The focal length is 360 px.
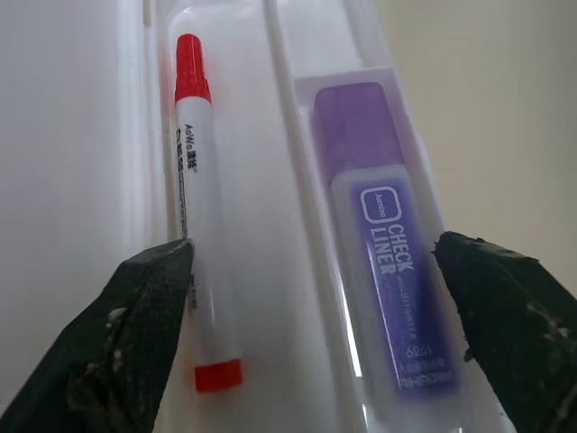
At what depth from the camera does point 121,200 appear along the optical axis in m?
0.120

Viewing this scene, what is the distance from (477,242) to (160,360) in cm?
7.7

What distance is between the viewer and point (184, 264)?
0.095 m

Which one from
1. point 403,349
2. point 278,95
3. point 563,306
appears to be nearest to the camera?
point 563,306

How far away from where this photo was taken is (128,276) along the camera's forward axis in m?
0.072

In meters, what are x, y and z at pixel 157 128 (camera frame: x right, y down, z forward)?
(-0.048, -0.033, 0.130)

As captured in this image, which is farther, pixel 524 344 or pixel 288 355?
pixel 288 355

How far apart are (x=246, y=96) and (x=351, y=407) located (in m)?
0.113

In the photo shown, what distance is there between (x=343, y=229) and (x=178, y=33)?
0.105 meters

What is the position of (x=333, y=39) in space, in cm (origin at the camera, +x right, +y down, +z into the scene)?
(1.8, -7.4, 14.7)

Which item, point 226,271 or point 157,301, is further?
point 226,271

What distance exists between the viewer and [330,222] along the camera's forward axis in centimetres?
11.8

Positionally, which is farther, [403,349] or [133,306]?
[403,349]

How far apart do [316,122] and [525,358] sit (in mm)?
92

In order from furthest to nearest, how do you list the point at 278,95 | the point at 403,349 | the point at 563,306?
the point at 278,95 → the point at 403,349 → the point at 563,306

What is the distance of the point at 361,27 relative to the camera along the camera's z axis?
0.485ft

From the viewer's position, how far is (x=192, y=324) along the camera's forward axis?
0.333 ft

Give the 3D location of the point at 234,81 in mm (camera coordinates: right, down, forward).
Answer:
(-21, -54, 139)

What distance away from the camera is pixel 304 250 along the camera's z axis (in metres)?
0.118

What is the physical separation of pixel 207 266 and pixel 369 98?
0.077 metres

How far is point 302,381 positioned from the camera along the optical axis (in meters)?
0.106

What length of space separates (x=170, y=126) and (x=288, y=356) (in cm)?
9.0

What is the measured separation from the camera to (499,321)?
0.237 feet
